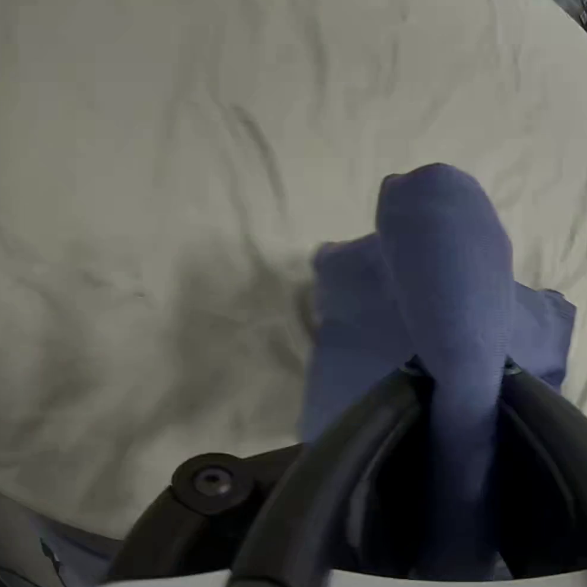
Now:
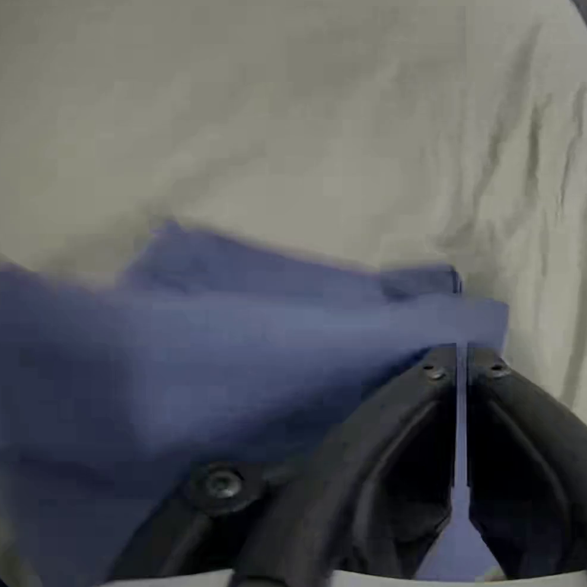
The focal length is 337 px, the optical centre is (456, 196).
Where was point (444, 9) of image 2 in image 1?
[552, 147]
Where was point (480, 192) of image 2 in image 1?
[564, 258]
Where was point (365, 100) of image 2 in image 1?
[523, 211]
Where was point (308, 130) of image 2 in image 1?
[506, 226]
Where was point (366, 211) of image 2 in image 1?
[524, 262]
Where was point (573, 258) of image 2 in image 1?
out of view
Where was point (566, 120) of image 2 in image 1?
out of view
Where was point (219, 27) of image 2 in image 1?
[472, 173]
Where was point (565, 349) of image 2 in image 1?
out of view
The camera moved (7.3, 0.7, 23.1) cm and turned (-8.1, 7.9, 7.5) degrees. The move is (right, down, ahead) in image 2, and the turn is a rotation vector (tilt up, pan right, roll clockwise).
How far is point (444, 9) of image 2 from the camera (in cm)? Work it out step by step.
Same point in image 1: (552, 147)
Lens distortion: too large to triangulate
Estimated depth ≈ 27.6 cm
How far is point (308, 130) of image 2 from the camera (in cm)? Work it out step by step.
Same point in image 1: (506, 226)
Lens distortion: too large to triangulate
Estimated depth ≈ 14.6 cm
